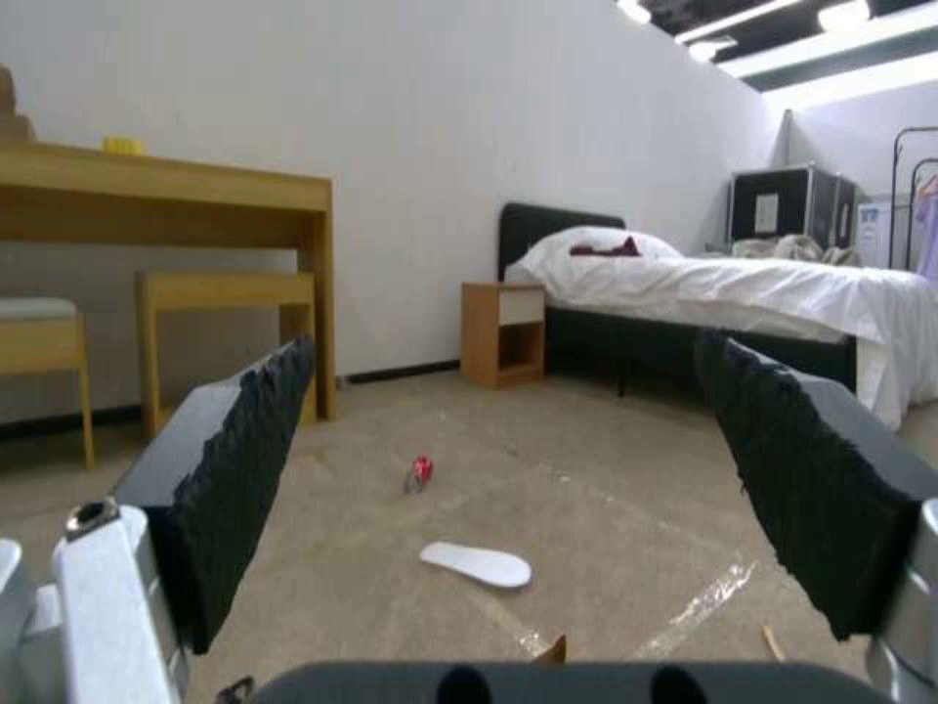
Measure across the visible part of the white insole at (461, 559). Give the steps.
True span ≈ 26.2 cm
Edges: (423, 550), (529, 576)
Span in the image = sqrt((529 - 423)^2 + (576 - 550)^2) = 109 px
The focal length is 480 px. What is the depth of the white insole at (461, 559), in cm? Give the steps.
Distance = focal length * true span / span in the image = 480 * 26.2 / 109 = 115.4 cm
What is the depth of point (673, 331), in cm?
232.4
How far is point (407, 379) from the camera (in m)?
2.780
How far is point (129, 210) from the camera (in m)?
1.781
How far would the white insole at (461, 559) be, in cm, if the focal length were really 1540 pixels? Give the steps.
Distance = focal length * true span / span in the image = 1540 * 26.2 / 109 = 370.2 cm
